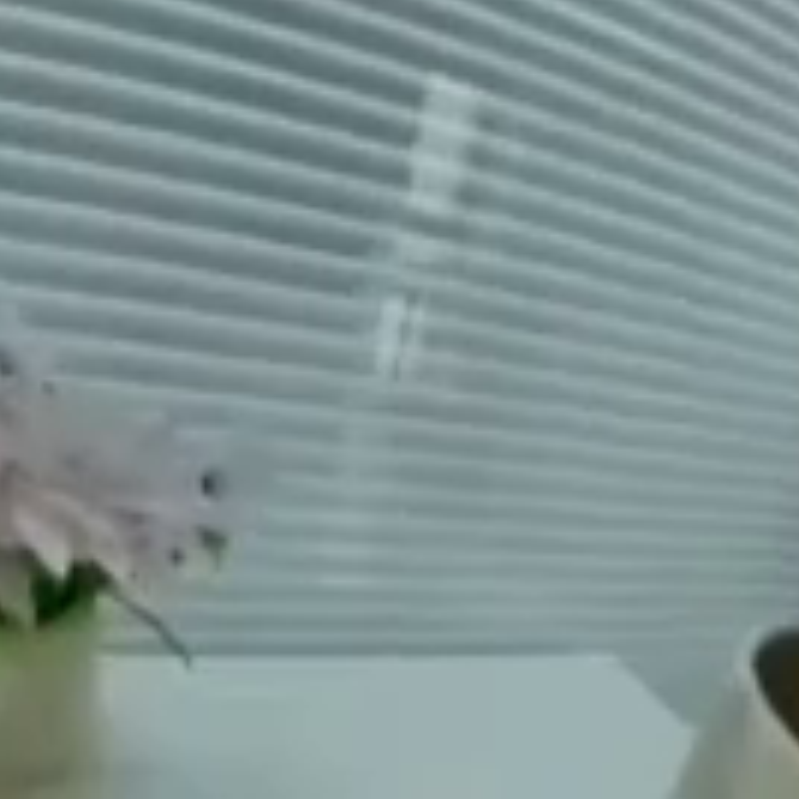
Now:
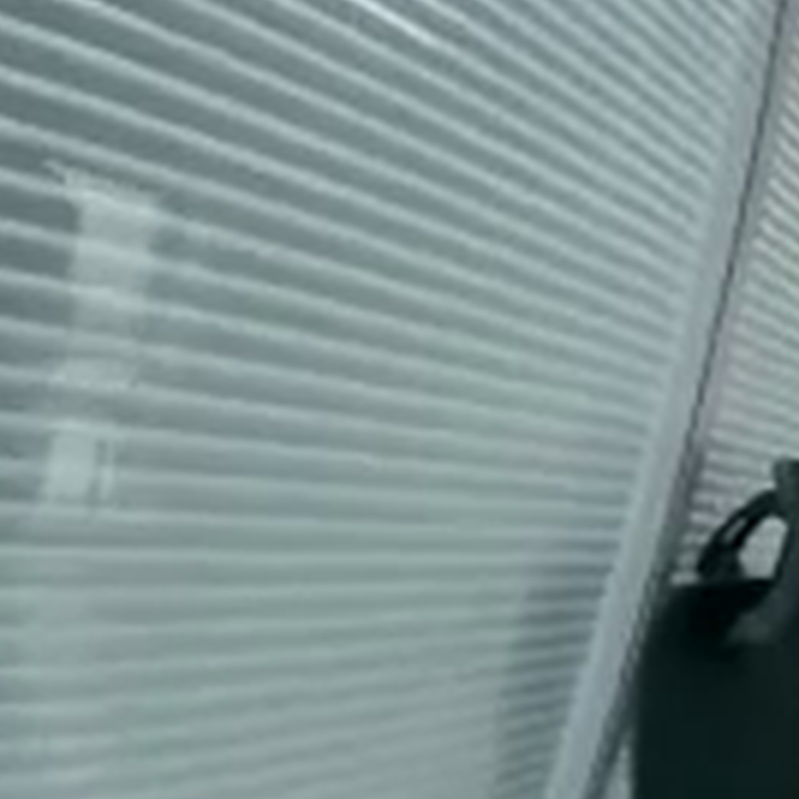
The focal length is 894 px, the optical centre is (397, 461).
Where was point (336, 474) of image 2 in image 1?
[726, 277]
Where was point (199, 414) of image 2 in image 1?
[628, 204]
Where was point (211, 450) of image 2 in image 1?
[634, 237]
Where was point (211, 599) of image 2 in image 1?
[617, 369]
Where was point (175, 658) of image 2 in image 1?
[583, 417]
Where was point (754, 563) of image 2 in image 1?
out of view
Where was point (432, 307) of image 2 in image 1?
out of view
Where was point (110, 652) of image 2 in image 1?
[535, 400]
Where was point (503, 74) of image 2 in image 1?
out of view
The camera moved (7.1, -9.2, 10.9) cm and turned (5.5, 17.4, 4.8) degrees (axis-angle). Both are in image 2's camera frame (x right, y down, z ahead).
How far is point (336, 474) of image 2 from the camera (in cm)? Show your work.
Same point in image 1: (726, 277)
Lens distortion: too large to triangulate
Depth by eye ≈ 57.6 cm
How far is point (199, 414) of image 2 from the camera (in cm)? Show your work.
Same point in image 1: (628, 204)
Lens distortion: too large to triangulate
Depth by eye ≈ 49.3 cm
